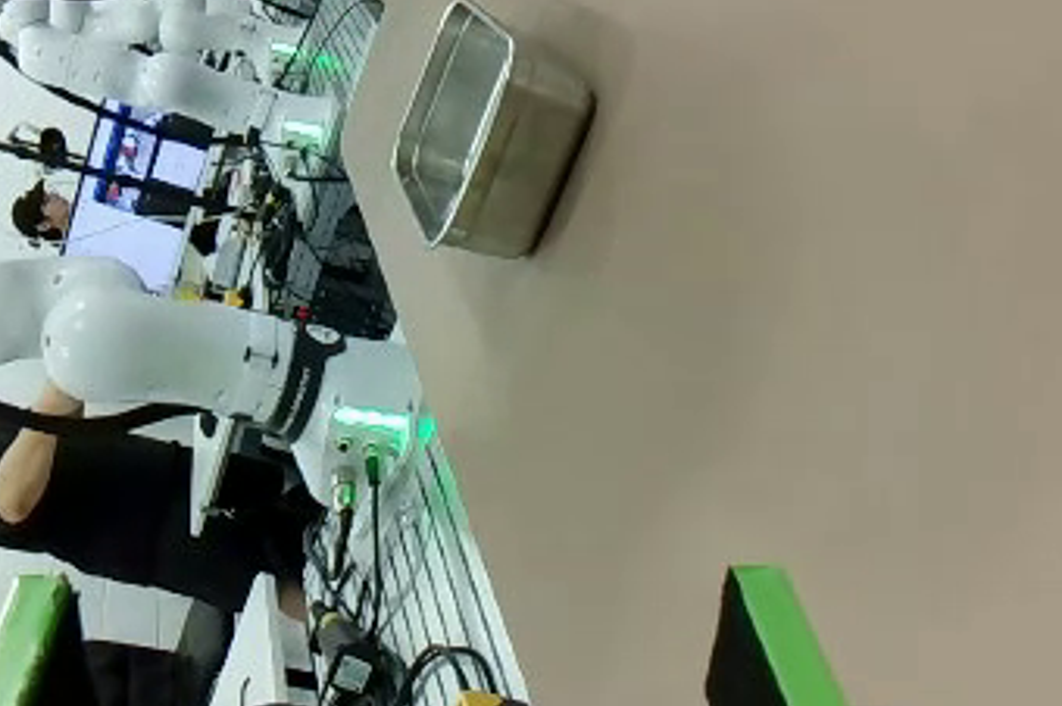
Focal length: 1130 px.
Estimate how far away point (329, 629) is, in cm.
115.1
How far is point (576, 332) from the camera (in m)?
0.555
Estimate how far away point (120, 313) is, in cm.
108.2
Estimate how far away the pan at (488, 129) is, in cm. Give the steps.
Actual size ≈ 12.2 cm
Edge pixels: (450, 249), (529, 39)
Size in the image = sqrt((529 - 450)^2 + (249 - 39)^2) = 224 px
Distance from the camera = focal length * actual size / size in the image = 1130 * 12.2 / 224 = 61.5 cm
